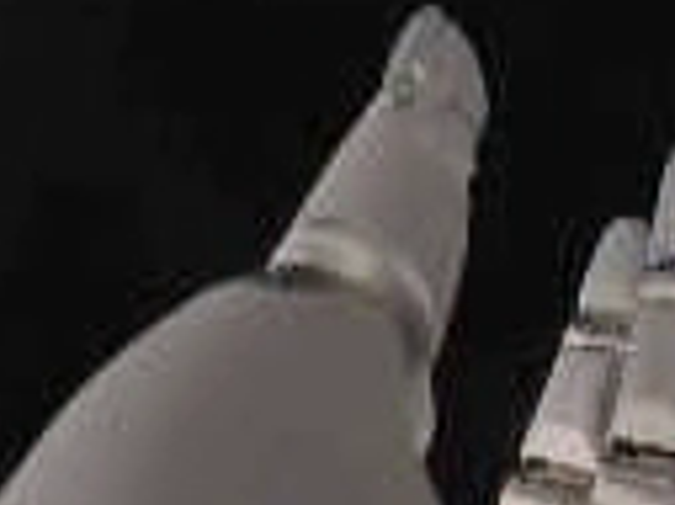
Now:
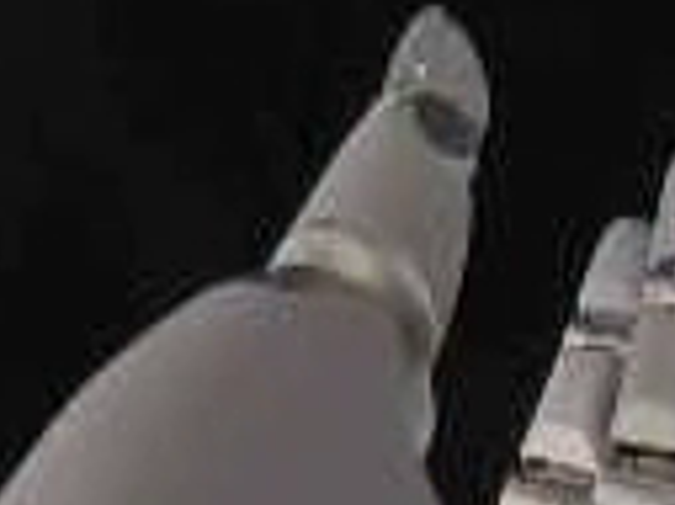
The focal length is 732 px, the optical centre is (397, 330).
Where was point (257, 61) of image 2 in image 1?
[291, 111]
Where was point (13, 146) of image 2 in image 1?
[47, 194]
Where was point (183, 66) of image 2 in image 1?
[217, 116]
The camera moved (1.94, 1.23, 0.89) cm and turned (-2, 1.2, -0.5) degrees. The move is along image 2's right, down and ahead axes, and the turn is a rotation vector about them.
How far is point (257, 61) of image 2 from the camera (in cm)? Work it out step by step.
Match in image 1: (291, 111)
Lens distortion: too large to triangulate
Estimated depth: about 72.5 cm
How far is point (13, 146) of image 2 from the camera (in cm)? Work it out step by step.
Match in image 1: (47, 194)
Lens distortion: too large to triangulate
Estimated depth: about 72.7 cm
